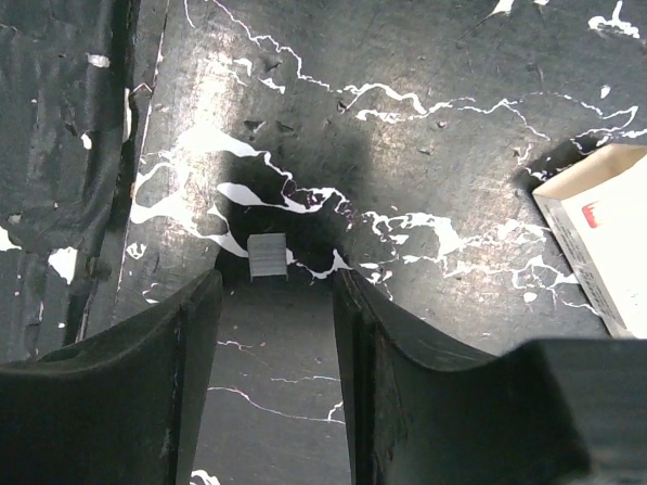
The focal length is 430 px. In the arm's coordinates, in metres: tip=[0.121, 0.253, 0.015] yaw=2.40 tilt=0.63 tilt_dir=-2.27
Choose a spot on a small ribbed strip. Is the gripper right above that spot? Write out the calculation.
Small ribbed strip: pixel (269, 255)
Spot straight below the gripper: (278, 273)
Offset right in the picture ≈ -0.003 m
Offset up in the picture ≈ 0.008 m
Picture right, in the arm's axes = (cos(yaw), sin(yaw)) = (cos(2.40), sin(2.40)) = (-0.737, 0.675)
Picture up, in the arm's axes = (-sin(yaw), cos(yaw)) = (-0.675, -0.737)
Move = offset right * picture right + offset up * picture up = -0.003 * (-0.737, 0.675) + 0.008 * (-0.675, -0.737) = (-0.003, -0.008) m
Goal = tip + move = (0.121, 0.253) + (-0.003, -0.008) = (0.118, 0.245) m
Distance to move = sqrt((-0.003)^2 + (-0.008)^2) = 0.009 m
Lined up (within 0.02 m)? 0.009 < 0.02, so yes
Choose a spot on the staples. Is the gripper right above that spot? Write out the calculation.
Staples: pixel (604, 237)
Spot straight below the gripper: (278, 273)
Offset right in the picture ≈ 0.099 m
Offset up in the picture ≈ 0.021 m
Picture right, in the arm's axes = (cos(yaw), sin(yaw)) = (cos(2.40), sin(2.40)) = (-0.737, 0.675)
Picture up, in the arm's axes = (-sin(yaw), cos(yaw)) = (-0.675, -0.737)
Move = offset right * picture right + offset up * picture up = 0.099 * (-0.737, 0.675) + 0.021 * (-0.675, -0.737) = (-0.087, 0.051) m
Goal = tip + move = (0.121, 0.253) + (-0.087, 0.051) = (0.034, 0.304) m
Distance to move = sqrt((-0.087)^2 + 0.051^2) = 0.101 m
Lined up (within 0.02 m)? 0.101 >= 0.02, so no
